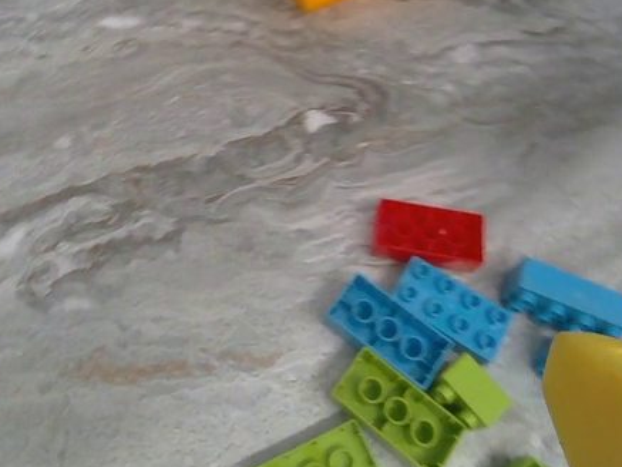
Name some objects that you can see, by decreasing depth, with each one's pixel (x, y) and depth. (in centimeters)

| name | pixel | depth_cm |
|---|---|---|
| red toy brick | [453, 239] | 33.6 |
| blue toy brick | [365, 312] | 32.0 |
| blue toy brick | [474, 323] | 31.1 |
| green toy brick | [466, 389] | 28.2 |

